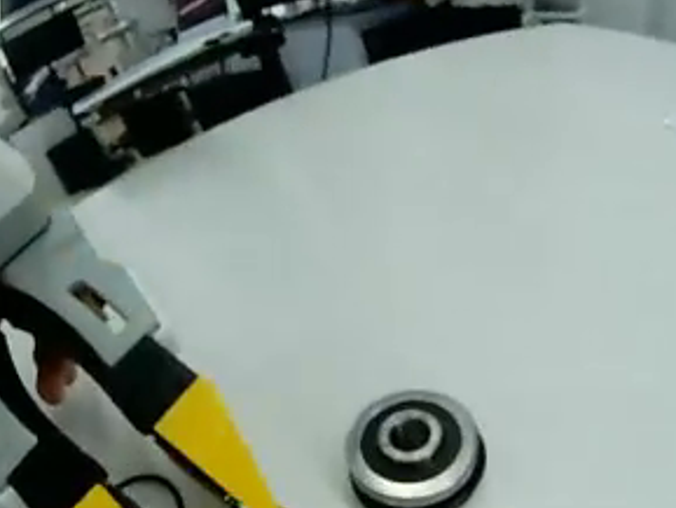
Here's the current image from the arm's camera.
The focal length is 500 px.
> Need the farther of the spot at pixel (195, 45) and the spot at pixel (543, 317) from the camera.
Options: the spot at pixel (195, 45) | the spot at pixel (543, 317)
the spot at pixel (195, 45)
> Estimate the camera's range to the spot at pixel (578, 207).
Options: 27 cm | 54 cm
27 cm
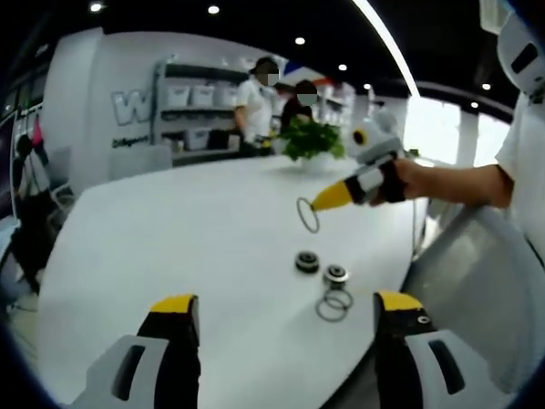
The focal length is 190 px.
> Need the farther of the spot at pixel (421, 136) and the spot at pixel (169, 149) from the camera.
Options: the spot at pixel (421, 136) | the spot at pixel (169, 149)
the spot at pixel (421, 136)
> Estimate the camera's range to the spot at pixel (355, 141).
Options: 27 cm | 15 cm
27 cm
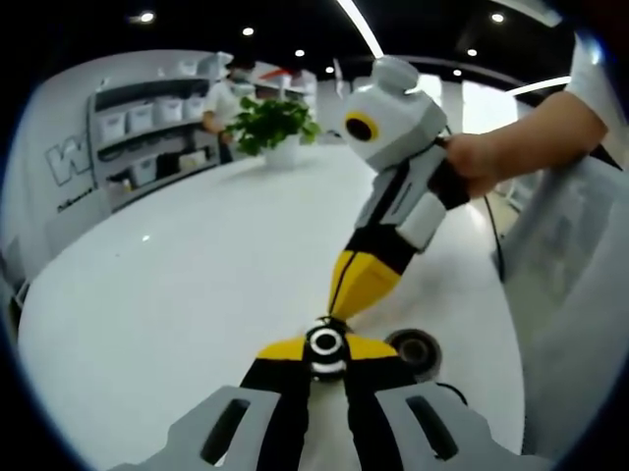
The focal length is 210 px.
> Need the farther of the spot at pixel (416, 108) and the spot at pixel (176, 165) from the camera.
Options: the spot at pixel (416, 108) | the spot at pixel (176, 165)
the spot at pixel (176, 165)
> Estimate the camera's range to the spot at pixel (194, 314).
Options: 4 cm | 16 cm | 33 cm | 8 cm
16 cm
